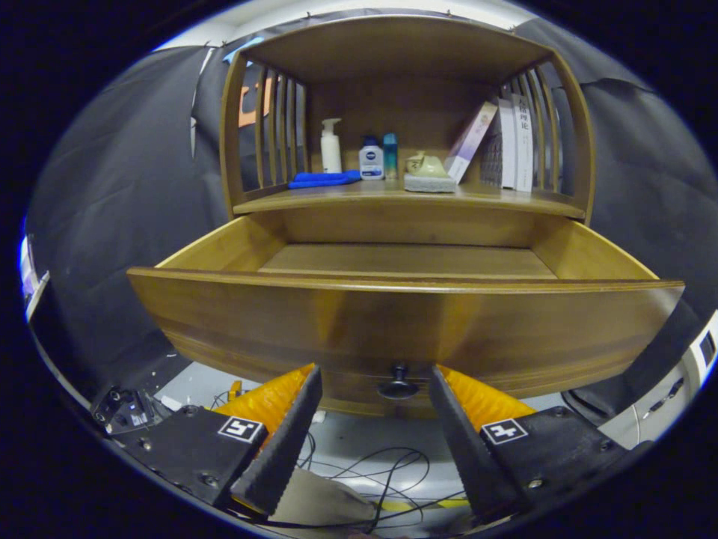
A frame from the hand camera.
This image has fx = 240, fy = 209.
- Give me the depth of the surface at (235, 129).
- 28.7cm
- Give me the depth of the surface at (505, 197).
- 29.5cm
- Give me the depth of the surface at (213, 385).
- 66.0cm
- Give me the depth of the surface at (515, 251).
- 38.0cm
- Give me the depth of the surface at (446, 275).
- 32.6cm
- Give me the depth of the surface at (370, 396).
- 16.0cm
